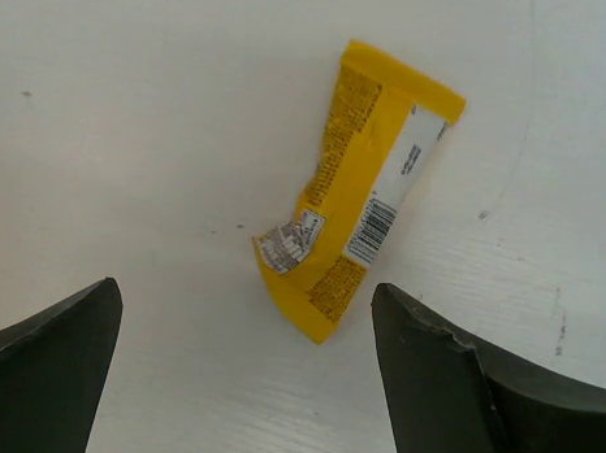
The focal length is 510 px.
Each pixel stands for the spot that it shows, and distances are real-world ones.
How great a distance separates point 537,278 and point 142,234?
20.5cm

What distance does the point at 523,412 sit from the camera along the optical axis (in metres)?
0.066

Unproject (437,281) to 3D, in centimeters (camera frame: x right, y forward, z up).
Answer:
(6.6, 25.7, -2.7)

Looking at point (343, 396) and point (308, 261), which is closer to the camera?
point (308, 261)

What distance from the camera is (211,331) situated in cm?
27.0

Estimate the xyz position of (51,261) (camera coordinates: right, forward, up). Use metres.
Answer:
(-0.146, 0.284, -0.020)

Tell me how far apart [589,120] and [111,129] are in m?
0.248

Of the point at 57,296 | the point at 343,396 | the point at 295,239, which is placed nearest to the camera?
the point at 295,239

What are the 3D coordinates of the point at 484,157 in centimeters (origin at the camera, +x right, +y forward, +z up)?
(8.9, 25.7, 3.4)

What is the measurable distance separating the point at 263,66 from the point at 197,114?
1.74 inches

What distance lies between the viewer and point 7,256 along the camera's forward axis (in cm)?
28.8

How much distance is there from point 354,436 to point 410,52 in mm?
198

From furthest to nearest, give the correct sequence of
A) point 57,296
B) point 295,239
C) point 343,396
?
point 57,296
point 343,396
point 295,239

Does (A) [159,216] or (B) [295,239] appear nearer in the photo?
(B) [295,239]

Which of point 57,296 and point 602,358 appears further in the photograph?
point 57,296

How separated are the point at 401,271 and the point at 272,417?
0.101m

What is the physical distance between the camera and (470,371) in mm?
85

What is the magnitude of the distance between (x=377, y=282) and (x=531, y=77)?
0.125 metres

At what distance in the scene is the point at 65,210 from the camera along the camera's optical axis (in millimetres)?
285

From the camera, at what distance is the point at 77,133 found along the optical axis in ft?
0.938

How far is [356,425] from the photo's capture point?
10.15 inches

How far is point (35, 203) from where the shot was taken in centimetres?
28.7

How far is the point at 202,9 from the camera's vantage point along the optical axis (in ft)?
0.919
